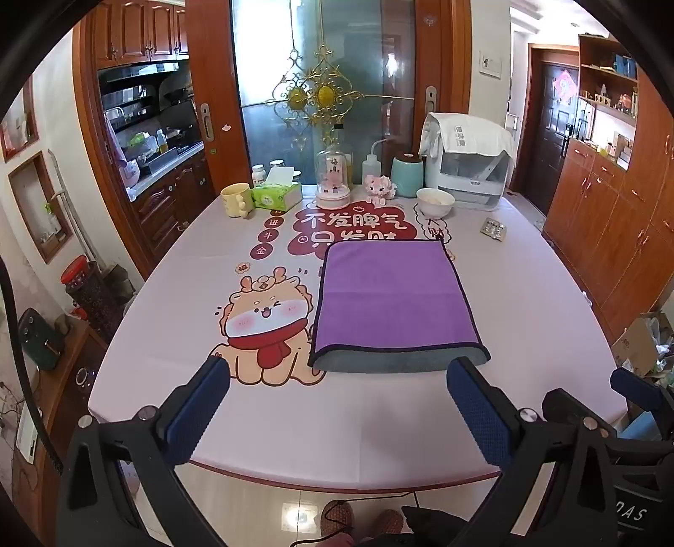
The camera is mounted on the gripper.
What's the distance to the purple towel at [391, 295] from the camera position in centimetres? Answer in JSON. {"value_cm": 48.6}
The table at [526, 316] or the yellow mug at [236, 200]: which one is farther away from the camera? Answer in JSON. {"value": "yellow mug"}
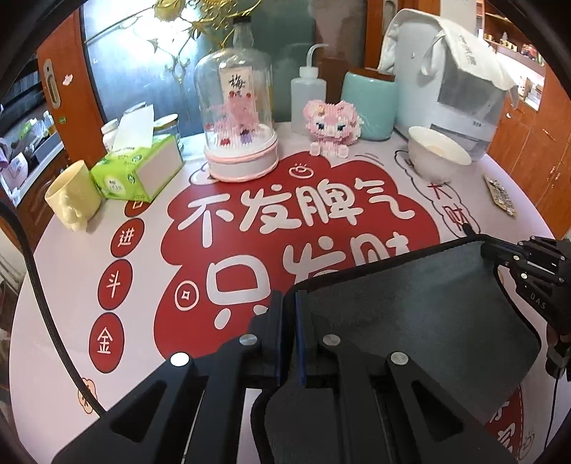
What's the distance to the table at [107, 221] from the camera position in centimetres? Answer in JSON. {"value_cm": 24.8}
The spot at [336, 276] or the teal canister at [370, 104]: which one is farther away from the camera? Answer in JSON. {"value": "teal canister at [370, 104]"}
